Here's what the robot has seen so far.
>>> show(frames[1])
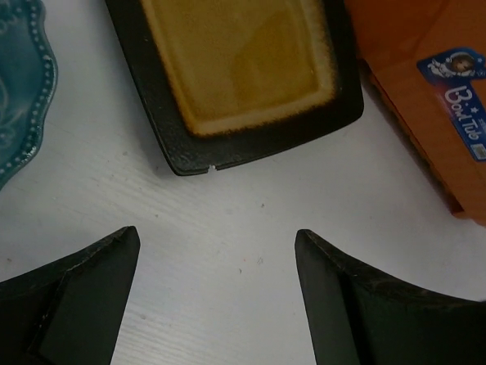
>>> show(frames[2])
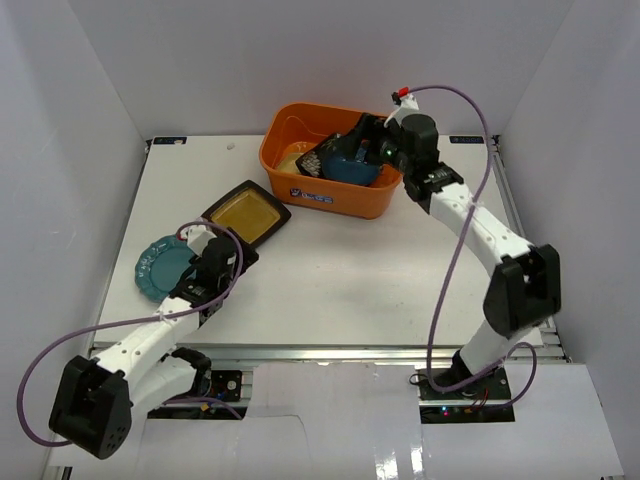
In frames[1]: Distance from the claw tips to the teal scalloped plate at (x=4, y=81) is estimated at 14 cm.
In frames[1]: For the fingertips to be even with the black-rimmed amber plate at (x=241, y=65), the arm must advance 15 cm.
